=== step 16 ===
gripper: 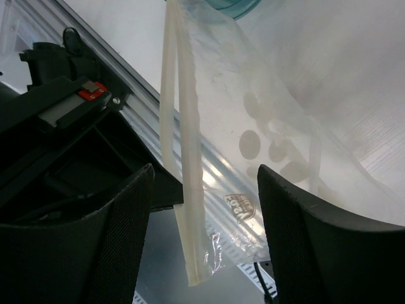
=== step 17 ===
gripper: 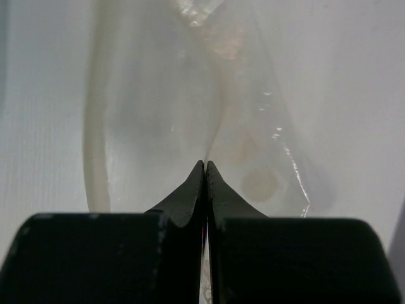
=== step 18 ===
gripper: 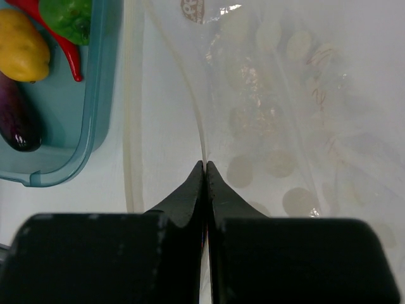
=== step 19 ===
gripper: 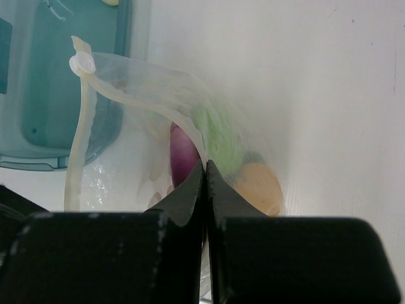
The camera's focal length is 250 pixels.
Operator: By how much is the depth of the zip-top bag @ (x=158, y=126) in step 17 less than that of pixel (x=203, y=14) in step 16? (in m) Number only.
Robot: 0.105
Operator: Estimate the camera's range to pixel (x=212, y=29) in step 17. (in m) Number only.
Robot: 0.303
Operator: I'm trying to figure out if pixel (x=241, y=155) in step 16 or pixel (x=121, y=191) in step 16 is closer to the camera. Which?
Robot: pixel (x=121, y=191) in step 16
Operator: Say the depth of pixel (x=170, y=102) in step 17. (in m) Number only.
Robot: 0.301
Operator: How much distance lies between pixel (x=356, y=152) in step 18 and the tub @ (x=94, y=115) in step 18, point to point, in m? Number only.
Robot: 0.322
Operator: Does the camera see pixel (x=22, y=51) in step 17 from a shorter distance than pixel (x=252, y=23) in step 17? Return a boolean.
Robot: True
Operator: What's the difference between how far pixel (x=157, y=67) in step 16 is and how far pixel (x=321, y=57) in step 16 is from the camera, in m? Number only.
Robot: 0.124
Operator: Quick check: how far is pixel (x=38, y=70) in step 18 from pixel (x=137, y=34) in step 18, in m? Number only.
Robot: 0.148
